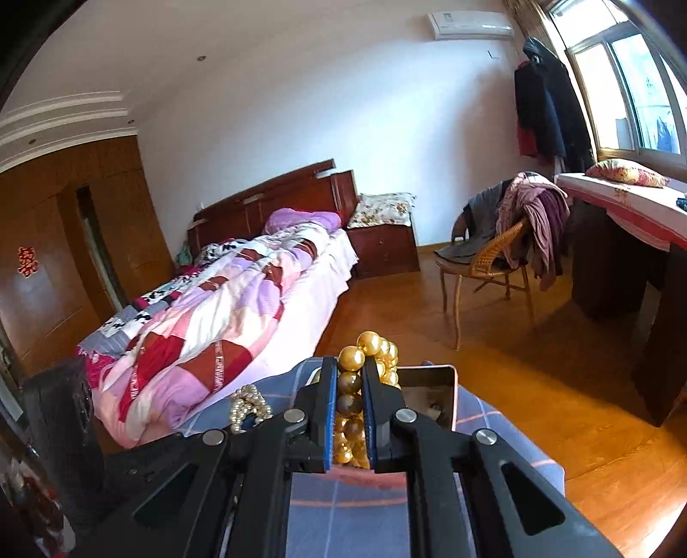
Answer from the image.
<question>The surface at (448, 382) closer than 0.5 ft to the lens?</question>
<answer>no</answer>
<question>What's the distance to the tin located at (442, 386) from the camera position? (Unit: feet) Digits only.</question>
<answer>1.0</answer>
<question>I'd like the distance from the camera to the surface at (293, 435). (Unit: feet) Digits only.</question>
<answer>0.2</answer>
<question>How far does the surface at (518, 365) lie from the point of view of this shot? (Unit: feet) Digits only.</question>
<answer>3.2</answer>
